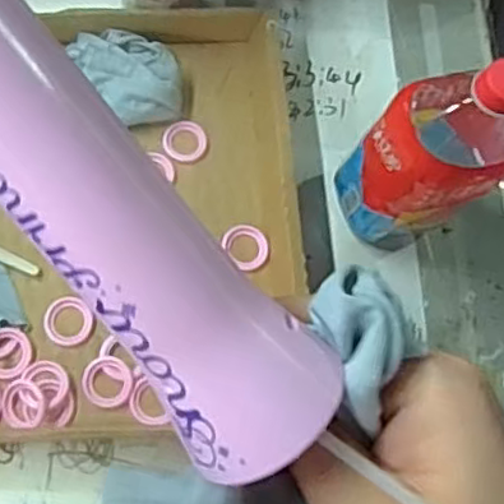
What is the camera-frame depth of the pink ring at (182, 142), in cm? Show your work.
Edges: (161, 142), (208, 142)
Actual span across the view ≈ 4.1 cm
Apparent span = 208 - 161 = 47 px
Focal length ≈ 770 px
Distance = focal length × actual span / apparent span = 770 × 4.1 / 47 = 67.2 cm
